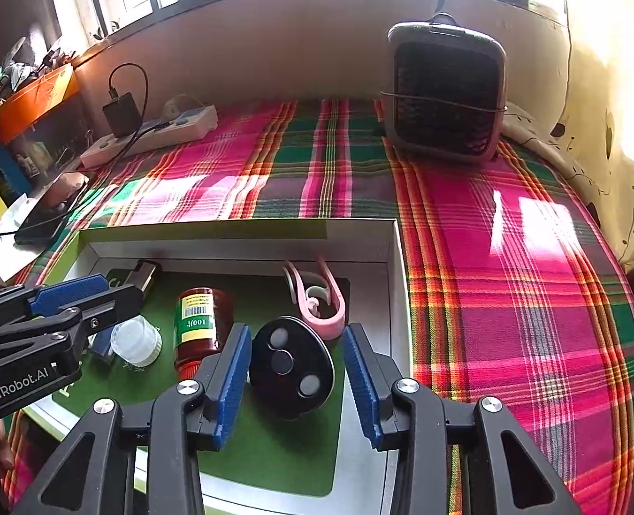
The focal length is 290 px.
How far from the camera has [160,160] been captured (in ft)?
1.044

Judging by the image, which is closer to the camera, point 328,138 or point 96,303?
point 96,303

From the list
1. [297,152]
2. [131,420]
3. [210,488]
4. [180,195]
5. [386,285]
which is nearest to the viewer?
[131,420]

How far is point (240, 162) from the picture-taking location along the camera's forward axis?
0.283m

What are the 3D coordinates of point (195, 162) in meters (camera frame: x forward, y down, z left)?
(0.298, -0.110, 0.137)

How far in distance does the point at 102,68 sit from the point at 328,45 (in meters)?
0.462

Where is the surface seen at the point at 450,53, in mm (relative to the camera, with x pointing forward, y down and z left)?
(178, -169, -116)

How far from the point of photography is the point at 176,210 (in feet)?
0.780

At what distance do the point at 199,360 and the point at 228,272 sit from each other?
0.255ft

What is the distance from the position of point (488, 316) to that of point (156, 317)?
0.204 meters

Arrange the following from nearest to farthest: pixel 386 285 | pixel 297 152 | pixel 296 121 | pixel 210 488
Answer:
pixel 210 488, pixel 386 285, pixel 297 152, pixel 296 121

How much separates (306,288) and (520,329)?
130 mm

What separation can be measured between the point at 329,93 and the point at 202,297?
390mm

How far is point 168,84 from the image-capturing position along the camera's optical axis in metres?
0.401

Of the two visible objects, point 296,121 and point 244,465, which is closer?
point 244,465

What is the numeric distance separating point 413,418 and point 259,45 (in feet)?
1.569

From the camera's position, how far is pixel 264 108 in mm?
397

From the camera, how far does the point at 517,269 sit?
0.165 metres

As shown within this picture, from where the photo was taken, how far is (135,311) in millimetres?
136

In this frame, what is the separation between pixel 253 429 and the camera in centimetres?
11.7

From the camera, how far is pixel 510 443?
0.173 feet

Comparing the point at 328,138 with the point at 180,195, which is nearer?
the point at 180,195

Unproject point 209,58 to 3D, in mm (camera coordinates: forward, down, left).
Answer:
(367, -329, 169)
